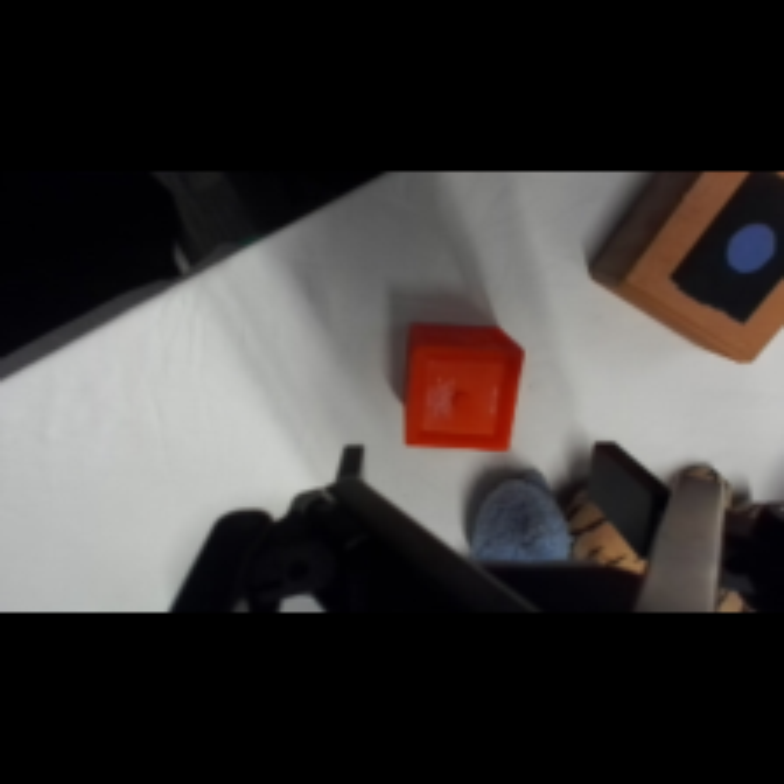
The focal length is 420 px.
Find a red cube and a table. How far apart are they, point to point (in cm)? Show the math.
Red cube: pixel (463, 386), depth ≈ 21.6 cm
Table: pixel (211, 421), depth ≈ 27.7 cm
Difference across the image ≈ 15.6 cm
Depth difference = 27.7 - 21.6 = 6.1 cm
Straight-line distance = sqrt(difference across the image^2 + depth difference^2) = sqrt(15.6^2 + 6.1^2) = 16.8 cm
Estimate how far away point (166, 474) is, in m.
0.291
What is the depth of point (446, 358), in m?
0.210
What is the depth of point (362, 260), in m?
0.243
